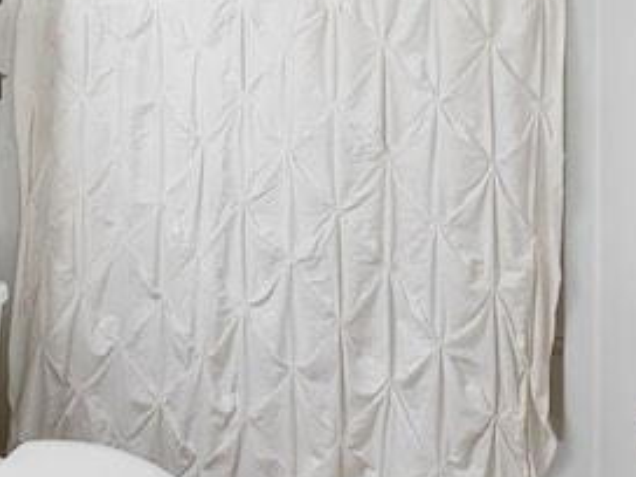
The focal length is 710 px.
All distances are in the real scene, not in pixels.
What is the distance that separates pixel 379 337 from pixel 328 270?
19 centimetres

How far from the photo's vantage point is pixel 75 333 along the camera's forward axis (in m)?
1.81

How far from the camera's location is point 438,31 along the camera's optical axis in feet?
5.23

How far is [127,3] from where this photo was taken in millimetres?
1691

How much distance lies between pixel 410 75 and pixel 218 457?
1.01 m

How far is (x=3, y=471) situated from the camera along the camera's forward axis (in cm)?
137

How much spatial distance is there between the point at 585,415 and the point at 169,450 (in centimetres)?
95

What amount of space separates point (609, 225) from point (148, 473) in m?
1.05

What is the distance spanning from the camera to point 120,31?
66.9 inches

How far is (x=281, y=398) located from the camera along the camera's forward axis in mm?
1732

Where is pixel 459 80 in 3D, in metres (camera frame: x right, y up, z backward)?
(0.28, 0.34, -1.60)

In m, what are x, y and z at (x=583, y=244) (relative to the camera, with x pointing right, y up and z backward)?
(0.53, -0.01, -1.68)

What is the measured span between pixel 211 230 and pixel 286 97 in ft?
1.19

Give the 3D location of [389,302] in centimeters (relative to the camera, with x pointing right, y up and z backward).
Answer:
(14, -14, -167)

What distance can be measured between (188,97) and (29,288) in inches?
27.3

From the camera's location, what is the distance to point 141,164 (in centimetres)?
173

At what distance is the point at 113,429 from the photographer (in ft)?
6.02

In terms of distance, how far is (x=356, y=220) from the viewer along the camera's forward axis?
1654mm
